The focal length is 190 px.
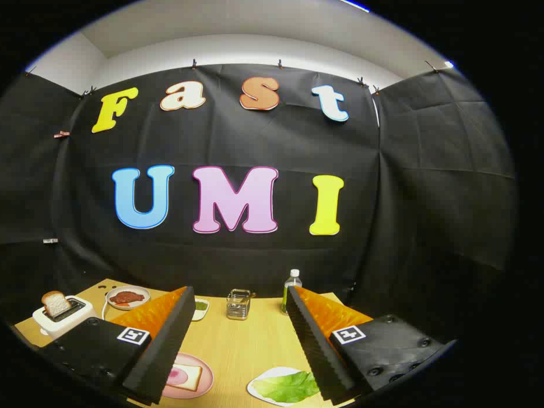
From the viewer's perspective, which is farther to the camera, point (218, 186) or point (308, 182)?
point (308, 182)

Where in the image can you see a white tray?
[253, 389]

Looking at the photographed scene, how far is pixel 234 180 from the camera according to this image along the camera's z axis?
803mm

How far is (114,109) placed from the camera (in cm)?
68.7

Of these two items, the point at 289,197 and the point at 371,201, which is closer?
the point at 289,197

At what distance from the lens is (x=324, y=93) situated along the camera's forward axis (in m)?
0.931

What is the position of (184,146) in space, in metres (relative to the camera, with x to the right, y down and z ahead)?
(-0.389, -0.308, 0.772)

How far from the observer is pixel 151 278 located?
2.393 feet

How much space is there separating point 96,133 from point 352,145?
57.21 inches

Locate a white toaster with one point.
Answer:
[63,317]

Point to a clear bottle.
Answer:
(294, 281)

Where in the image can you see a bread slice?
(186, 377)

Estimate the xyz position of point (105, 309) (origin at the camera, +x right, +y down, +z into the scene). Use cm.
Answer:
(-63.1, 47.7, 41.1)

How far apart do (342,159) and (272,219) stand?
0.505 metres

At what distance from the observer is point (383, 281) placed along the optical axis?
2.690 feet

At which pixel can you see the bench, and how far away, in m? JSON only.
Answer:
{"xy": [239, 351], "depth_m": 0.384}

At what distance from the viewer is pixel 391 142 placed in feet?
3.041

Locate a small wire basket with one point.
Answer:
(238, 303)

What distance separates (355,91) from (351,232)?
3.445 feet

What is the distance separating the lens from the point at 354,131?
0.949 metres

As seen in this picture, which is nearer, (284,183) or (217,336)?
(217,336)

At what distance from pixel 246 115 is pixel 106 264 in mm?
1171

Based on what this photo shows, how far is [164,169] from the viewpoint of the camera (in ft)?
2.458
